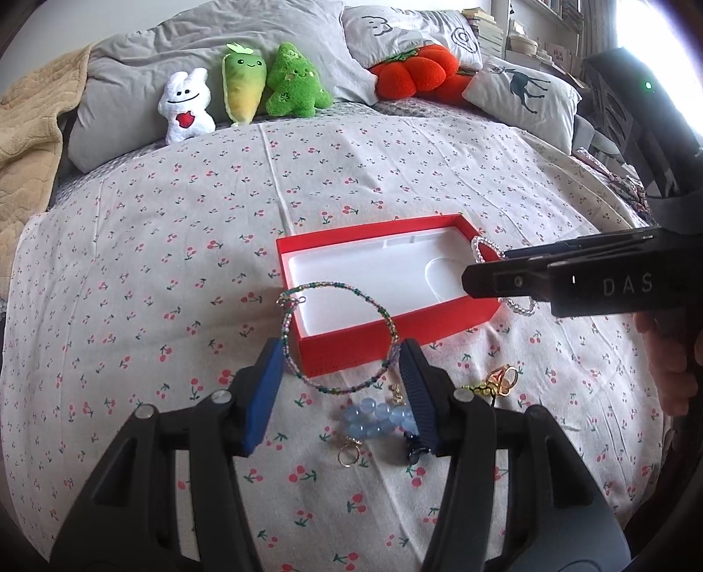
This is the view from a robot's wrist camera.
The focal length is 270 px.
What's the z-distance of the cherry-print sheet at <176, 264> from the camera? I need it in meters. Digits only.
0.246
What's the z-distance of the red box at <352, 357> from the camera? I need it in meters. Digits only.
0.180
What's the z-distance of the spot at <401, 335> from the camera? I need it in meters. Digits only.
0.179
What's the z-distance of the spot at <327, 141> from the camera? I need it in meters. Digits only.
0.389
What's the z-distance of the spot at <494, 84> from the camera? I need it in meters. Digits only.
0.589
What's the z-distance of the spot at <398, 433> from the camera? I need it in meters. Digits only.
0.160
